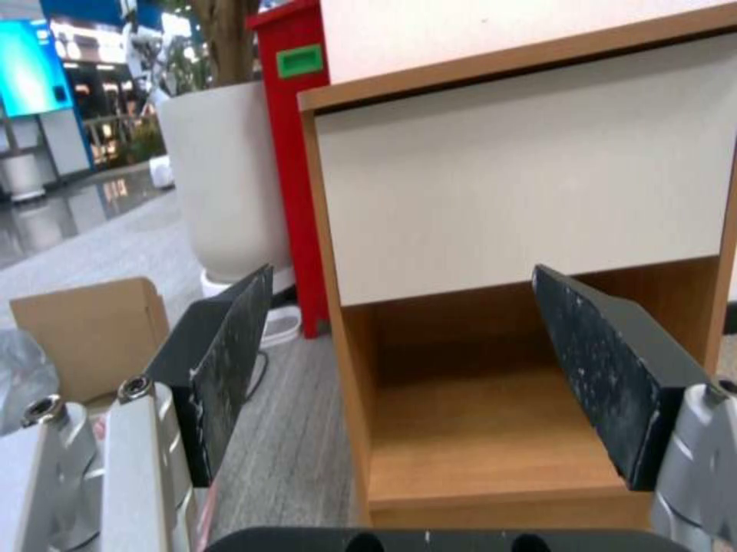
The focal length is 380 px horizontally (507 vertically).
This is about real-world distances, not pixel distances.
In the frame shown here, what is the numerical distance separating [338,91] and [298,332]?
29.03 inches

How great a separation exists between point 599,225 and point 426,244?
160 mm

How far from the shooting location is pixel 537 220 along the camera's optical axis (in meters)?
0.352

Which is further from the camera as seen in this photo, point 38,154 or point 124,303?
point 38,154

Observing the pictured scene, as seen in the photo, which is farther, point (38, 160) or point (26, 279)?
point (38, 160)

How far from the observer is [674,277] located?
42.6 centimetres

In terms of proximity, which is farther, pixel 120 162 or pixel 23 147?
pixel 120 162

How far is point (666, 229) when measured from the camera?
1.131ft

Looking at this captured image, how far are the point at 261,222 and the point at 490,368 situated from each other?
0.664 meters

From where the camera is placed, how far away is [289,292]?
113.1 cm

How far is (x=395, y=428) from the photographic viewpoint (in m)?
0.561

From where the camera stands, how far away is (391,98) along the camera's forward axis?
0.329m

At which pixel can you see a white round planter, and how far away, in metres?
[227,176], 0.962 metres

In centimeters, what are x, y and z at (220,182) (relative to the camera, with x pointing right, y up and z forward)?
(-38.3, 18.2, 96.5)

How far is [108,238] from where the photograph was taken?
7.746 feet

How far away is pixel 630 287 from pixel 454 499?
0.338 m

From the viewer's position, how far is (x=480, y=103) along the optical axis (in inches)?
12.82

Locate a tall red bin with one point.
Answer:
[296, 152]

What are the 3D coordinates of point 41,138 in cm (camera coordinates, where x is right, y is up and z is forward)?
(-414.2, 130.7, 469.3)
